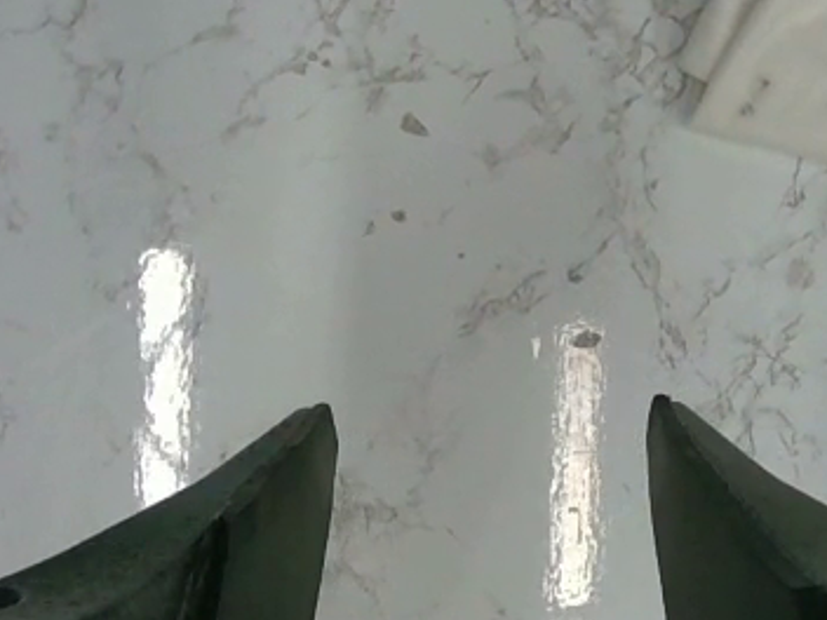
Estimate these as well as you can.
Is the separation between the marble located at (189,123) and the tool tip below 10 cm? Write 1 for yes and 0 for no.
0
